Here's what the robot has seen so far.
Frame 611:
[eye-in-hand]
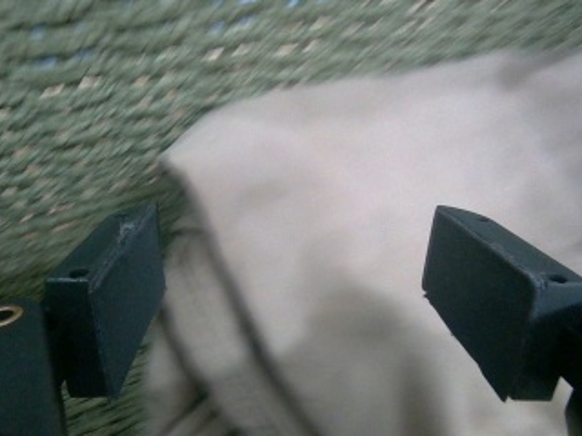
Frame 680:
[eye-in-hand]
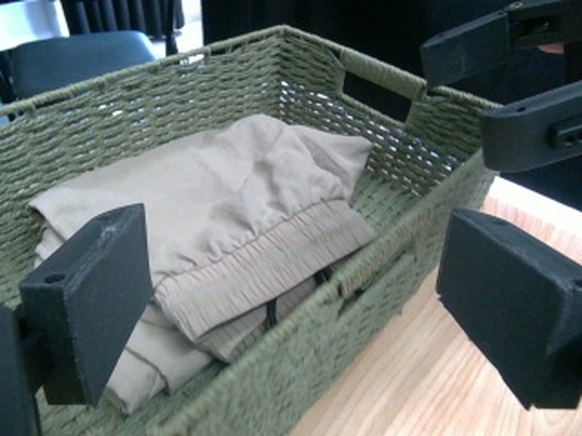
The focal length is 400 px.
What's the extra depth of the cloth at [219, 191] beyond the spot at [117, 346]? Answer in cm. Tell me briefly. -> 28.0 cm more distance.
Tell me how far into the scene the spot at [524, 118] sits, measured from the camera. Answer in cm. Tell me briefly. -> Roughly 13.3 cm from the viewpoint.
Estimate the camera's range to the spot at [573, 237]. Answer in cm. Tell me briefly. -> Approximately 39.4 cm.
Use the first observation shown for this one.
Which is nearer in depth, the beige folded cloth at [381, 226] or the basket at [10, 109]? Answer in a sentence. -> The basket is nearer the lens.
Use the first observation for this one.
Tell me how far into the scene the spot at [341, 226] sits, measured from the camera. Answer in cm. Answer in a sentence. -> It's about 14.2 cm away.
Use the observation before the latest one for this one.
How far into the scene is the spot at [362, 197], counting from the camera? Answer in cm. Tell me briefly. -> Looks like 14.9 cm.
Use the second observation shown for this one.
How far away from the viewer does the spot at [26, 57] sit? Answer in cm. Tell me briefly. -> 98.3 cm, roughly.
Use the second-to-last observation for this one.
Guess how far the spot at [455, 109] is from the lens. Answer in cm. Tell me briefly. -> 17.6 cm.
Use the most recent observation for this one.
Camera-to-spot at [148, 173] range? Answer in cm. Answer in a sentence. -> The depth is 34.4 cm.
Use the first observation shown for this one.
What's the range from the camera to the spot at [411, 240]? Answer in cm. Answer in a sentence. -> I'd estimate 15.1 cm.
